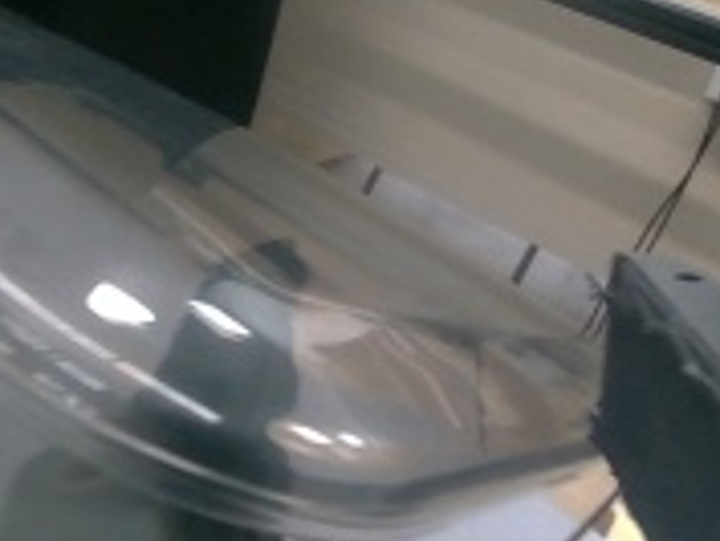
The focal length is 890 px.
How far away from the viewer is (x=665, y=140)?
4.381ft

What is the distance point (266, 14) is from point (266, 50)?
54 mm

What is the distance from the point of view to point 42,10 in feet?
5.01

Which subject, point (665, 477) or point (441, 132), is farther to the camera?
point (441, 132)

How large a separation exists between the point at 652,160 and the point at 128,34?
0.88 m

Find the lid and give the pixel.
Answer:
(18,250)

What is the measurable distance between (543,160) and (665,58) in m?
0.26

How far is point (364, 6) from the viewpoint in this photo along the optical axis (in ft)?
5.27

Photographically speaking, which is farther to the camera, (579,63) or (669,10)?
(579,63)

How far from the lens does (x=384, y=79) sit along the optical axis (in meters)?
1.63

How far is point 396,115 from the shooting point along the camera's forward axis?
1.64m

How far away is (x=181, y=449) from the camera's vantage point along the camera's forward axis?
0.228 feet

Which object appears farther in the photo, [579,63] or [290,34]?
[290,34]

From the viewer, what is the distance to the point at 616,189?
4.619 ft

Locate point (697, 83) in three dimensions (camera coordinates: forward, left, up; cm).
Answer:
(128.0, -49.3, 27.3)

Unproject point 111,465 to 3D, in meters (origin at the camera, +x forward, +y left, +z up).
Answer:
(0.069, 0.019, -0.015)

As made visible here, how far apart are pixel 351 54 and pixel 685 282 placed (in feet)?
5.30

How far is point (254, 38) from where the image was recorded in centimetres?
132.7
